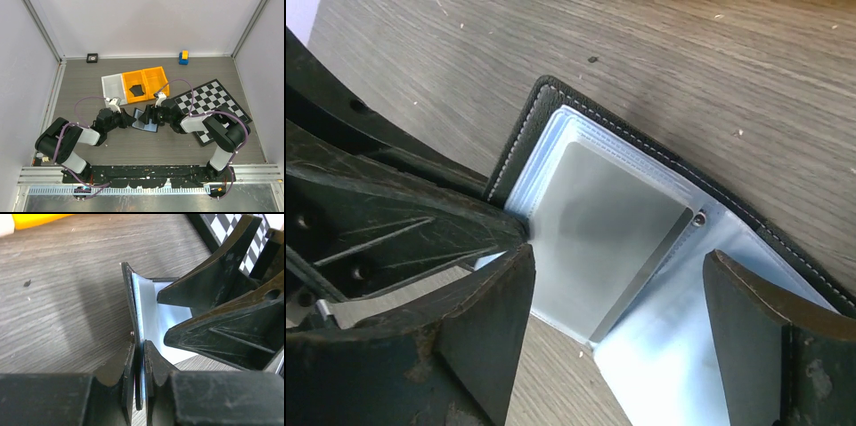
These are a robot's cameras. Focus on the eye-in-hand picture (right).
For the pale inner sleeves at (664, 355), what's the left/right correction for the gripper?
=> About 0.020 meters right.
